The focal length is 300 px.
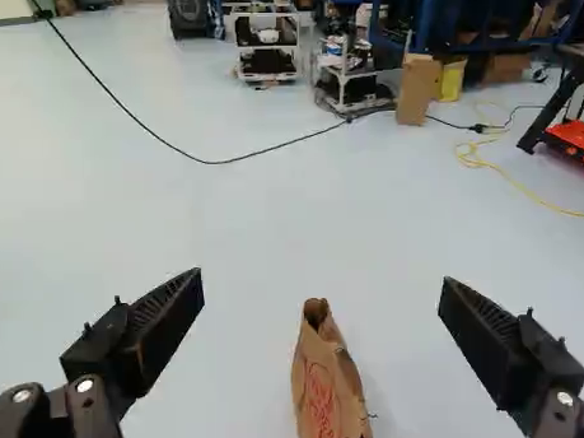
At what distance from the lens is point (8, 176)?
1807 millimetres

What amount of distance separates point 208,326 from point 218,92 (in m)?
2.225

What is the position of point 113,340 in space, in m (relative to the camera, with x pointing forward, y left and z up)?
(0.126, 0.070, -0.048)

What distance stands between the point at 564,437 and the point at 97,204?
1855mm

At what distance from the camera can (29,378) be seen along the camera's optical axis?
3.238 feet

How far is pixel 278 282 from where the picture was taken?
3.990 feet

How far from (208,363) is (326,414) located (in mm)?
459

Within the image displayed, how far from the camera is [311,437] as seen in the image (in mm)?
762

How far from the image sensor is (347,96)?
2.259 metres

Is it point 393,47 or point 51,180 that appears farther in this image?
point 393,47

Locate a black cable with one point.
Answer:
(210,162)

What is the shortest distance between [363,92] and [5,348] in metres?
2.389

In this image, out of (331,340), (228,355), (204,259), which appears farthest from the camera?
(204,259)

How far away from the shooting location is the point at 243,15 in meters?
2.312

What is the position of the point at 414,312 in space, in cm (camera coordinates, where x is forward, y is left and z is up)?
(108.5, -45.1, -34.3)

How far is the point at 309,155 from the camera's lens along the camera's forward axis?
1.894 m

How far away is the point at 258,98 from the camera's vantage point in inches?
101.00

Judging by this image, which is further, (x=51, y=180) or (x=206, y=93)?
(x=206, y=93)

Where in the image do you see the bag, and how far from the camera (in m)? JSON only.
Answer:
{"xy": [327, 414], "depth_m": 0.692}
